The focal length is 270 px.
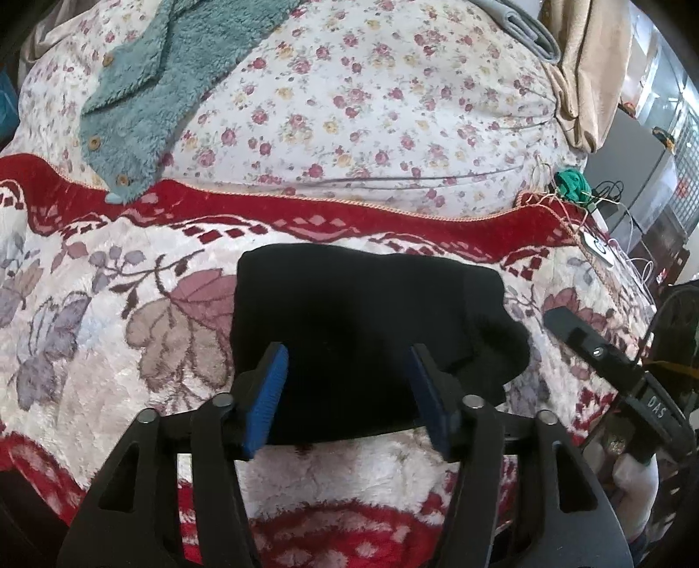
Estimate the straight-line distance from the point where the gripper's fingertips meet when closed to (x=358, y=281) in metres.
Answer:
0.086

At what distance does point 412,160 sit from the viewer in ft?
1.458

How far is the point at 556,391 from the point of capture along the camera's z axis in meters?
0.262

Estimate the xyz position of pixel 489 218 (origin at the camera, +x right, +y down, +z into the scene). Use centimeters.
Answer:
(31.5, -14.8, 52.0)

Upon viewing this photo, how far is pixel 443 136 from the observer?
1.479 ft

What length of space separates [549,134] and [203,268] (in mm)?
832

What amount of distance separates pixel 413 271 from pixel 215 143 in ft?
1.232

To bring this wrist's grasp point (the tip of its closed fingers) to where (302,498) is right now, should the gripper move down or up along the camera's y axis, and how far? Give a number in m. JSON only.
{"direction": "down", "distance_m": 0.119}

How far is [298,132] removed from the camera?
15.24 inches

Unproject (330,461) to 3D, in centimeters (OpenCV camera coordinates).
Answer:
(-1.2, 13.1, 17.1)

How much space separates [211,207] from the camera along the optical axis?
0.358 metres

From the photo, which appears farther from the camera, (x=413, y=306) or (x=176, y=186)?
(x=176, y=186)

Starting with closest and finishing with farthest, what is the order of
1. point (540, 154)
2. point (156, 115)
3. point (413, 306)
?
point (413, 306), point (156, 115), point (540, 154)

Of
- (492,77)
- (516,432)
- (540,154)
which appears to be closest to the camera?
(516,432)

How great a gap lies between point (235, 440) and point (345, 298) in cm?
14.2

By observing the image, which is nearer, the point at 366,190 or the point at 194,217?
the point at 194,217

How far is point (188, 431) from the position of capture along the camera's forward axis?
64mm

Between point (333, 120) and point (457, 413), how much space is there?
1.495ft

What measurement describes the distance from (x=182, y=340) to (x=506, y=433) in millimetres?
231

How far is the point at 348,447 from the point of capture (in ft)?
0.592

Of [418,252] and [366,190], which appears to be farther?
[366,190]

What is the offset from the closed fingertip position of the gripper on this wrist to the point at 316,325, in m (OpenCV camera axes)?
(-0.021, -0.008, 0.053)

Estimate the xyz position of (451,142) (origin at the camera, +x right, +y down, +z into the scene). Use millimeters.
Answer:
(212, -289, 457)

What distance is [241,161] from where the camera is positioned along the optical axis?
0.384 meters

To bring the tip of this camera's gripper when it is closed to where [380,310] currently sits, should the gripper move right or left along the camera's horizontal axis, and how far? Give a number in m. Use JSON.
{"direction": "right", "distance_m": 0.025}

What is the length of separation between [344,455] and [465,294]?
0.168 metres

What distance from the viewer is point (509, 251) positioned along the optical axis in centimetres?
48.2
